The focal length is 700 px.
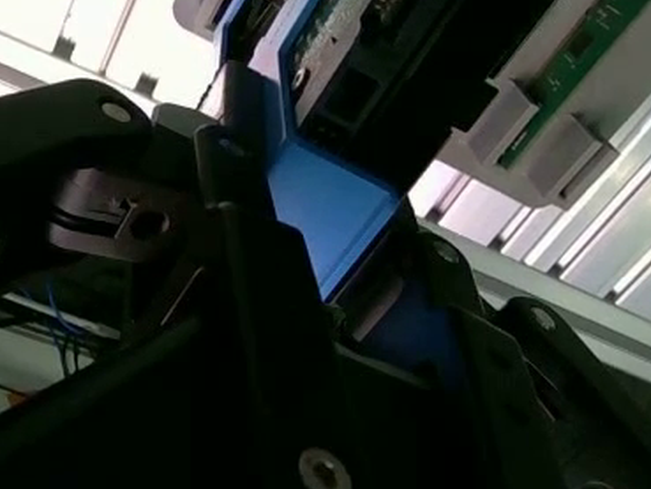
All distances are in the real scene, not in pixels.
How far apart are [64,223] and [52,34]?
0.736 ft

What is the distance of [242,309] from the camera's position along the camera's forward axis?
0.260ft

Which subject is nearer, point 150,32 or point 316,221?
point 316,221

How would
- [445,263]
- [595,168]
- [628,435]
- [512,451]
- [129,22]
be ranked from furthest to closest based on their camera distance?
[595,168] > [129,22] > [445,263] > [628,435] > [512,451]

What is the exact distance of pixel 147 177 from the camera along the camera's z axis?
4.17 inches

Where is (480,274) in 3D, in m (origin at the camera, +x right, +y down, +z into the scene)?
(0.083, 0.015, 0.390)

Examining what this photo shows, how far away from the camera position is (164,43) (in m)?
0.299

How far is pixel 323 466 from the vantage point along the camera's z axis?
69 millimetres

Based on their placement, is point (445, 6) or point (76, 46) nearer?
point (445, 6)

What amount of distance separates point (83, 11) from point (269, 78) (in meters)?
0.180

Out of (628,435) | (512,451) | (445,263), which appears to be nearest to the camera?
(512,451)

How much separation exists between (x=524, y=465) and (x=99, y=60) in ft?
0.897

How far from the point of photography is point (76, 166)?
0.320 feet

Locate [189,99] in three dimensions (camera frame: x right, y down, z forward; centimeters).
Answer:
(-6.3, -6.7, 31.7)

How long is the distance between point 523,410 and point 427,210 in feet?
0.908

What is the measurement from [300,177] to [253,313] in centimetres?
5.0

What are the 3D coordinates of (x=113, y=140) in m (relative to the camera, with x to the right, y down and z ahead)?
(-0.032, -0.016, 0.102)

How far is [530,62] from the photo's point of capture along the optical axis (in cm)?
31.3

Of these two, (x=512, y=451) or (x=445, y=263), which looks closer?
(x=512, y=451)

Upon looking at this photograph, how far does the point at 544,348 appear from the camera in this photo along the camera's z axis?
11.7 cm

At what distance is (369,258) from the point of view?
5.30 inches

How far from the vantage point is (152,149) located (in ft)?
0.366

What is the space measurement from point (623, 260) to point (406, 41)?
0.314m
